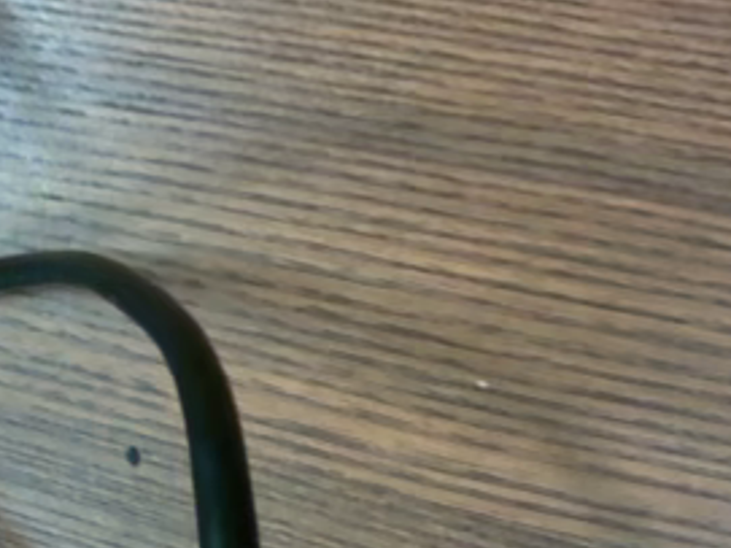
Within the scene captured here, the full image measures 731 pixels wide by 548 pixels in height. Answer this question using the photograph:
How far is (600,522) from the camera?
0.14 meters

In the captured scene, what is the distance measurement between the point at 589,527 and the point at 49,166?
0.10 metres

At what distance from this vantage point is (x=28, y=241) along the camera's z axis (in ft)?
0.48

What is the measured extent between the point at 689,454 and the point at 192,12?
10.2 cm

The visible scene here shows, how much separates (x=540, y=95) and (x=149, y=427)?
82 mm

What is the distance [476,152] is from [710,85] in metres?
0.03

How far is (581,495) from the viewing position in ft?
0.45

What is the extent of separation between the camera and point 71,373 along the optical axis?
147 millimetres

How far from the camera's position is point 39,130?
0.474 feet

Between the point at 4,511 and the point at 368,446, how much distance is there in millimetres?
69

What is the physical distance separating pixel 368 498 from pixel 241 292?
39 mm

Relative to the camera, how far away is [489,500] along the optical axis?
14.0 centimetres

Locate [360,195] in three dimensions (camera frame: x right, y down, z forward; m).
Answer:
(-0.001, -0.012, 0.139)

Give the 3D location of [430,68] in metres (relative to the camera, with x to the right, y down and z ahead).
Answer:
(0.009, -0.030, 0.137)

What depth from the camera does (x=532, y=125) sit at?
135 millimetres

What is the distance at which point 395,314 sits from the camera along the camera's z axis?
5.50 inches

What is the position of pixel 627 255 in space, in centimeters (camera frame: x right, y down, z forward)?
(3.7, -0.2, 13.5)

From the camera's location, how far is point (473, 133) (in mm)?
136
